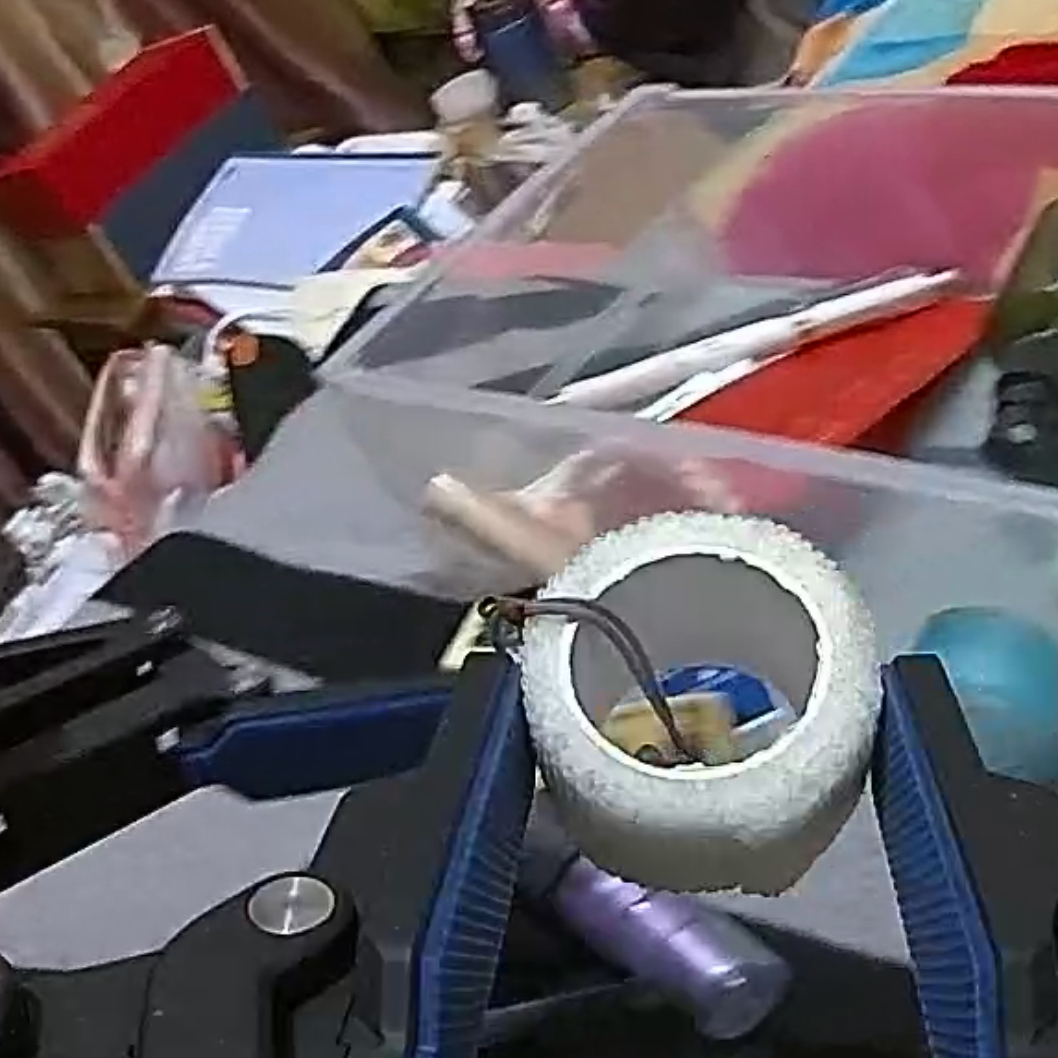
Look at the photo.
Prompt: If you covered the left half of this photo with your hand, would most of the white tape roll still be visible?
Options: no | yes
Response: yes

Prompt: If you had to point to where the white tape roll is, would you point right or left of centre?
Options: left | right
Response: right

